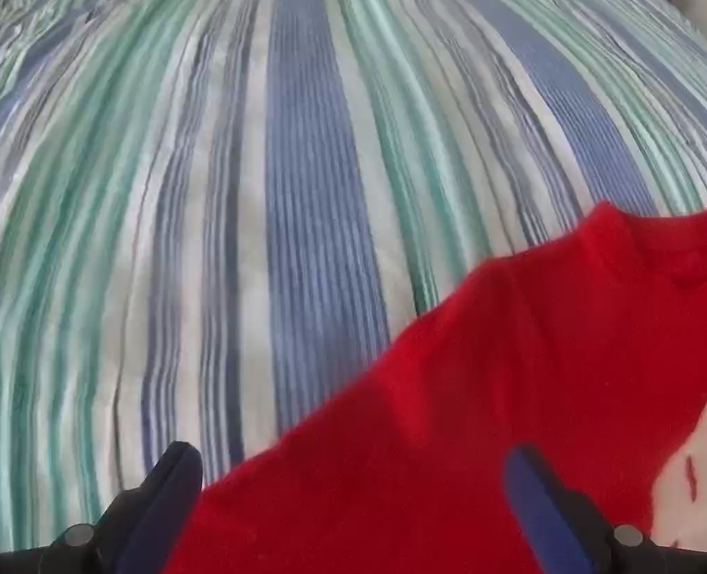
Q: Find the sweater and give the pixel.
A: (598, 400)
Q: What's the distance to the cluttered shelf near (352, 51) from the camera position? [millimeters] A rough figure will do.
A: No cluttered shelf in this image
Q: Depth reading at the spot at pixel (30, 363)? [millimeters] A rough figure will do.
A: About 167 mm
